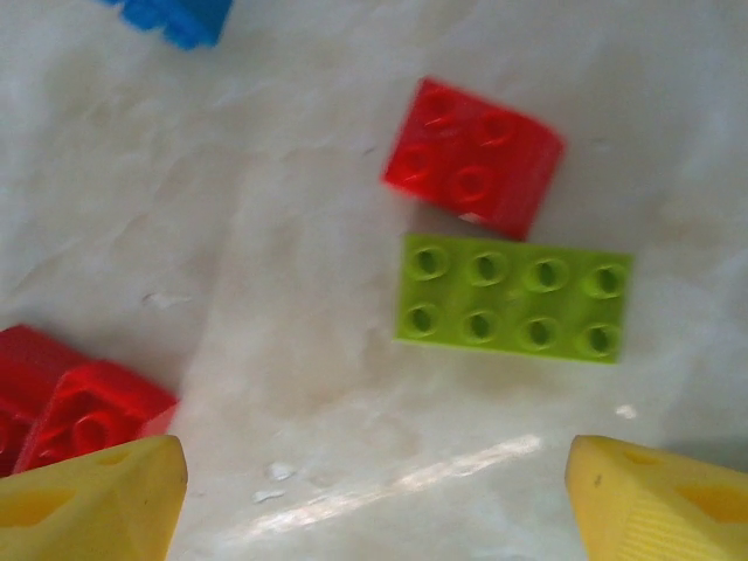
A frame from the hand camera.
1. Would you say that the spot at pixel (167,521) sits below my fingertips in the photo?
Yes.
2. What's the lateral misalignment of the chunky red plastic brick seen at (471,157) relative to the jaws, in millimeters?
26 mm to the right.
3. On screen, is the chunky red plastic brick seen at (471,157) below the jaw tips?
No.
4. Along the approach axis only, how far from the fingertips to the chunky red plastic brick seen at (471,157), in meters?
0.058 m.
